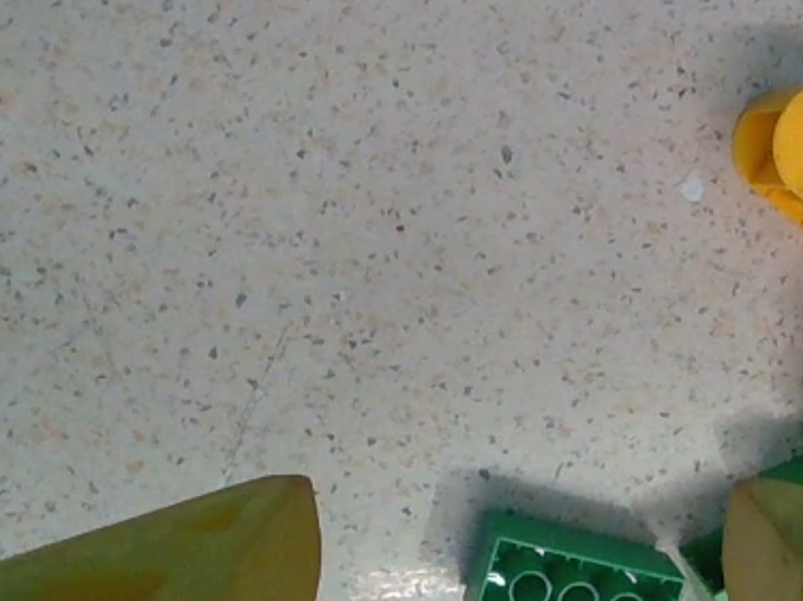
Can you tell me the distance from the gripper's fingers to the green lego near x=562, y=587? around 18.4 cm
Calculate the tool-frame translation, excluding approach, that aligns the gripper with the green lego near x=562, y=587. right by 1.4 cm, down by 14.6 cm
